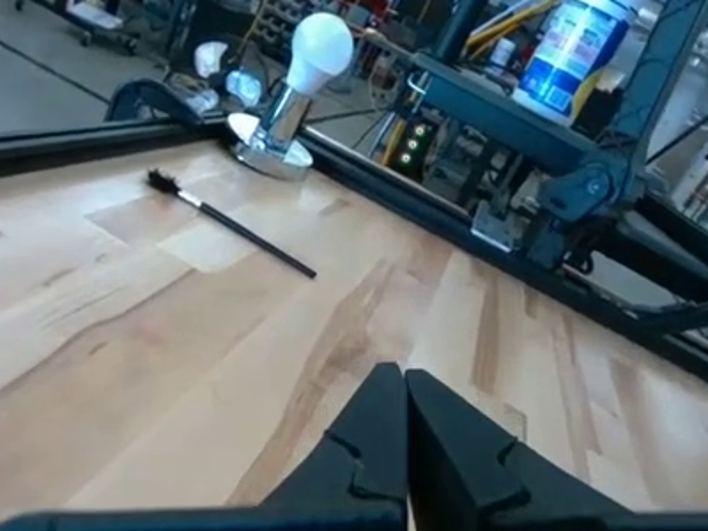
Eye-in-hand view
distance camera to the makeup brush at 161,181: 43 cm
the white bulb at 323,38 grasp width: 6 cm
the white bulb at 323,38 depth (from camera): 53 cm
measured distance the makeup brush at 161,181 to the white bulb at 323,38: 22 cm
